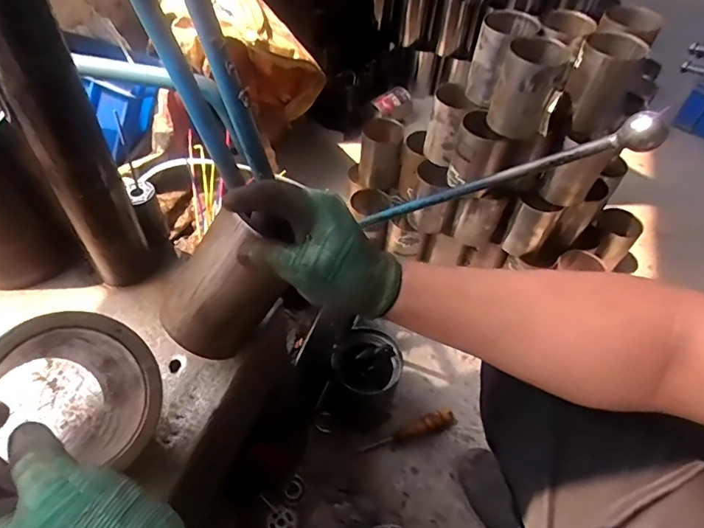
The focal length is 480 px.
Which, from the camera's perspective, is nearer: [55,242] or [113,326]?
[113,326]

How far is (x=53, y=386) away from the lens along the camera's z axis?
452 millimetres

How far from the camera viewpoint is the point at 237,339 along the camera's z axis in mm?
456

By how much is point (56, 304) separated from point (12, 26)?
0.985 feet

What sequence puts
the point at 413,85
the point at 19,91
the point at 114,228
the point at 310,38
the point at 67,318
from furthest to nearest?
the point at 413,85 > the point at 310,38 > the point at 114,228 > the point at 19,91 > the point at 67,318

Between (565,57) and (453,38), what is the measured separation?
752mm

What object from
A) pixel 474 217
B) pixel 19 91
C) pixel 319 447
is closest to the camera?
pixel 19 91

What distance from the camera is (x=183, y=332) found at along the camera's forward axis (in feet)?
1.394

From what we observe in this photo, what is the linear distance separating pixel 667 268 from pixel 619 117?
1.590 feet

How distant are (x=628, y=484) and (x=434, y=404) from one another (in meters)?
0.523

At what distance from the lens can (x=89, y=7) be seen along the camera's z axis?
3.442ft

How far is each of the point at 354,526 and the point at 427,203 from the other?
550mm

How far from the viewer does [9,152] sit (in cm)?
43.2

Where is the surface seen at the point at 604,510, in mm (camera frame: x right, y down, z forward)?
(216, 213, 433)

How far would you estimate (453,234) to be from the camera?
1023 mm

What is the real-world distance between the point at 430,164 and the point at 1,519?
0.879 m

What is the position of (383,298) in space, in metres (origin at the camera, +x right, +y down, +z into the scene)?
(0.024, 0.027, 0.384)

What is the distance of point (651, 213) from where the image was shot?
4.084 ft

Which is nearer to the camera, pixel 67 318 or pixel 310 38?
pixel 67 318

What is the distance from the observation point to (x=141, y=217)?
522mm

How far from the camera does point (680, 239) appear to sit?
1240 millimetres

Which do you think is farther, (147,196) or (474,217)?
(474,217)

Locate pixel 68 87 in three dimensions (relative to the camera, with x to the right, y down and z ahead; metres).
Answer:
(-0.228, -0.142, 0.376)
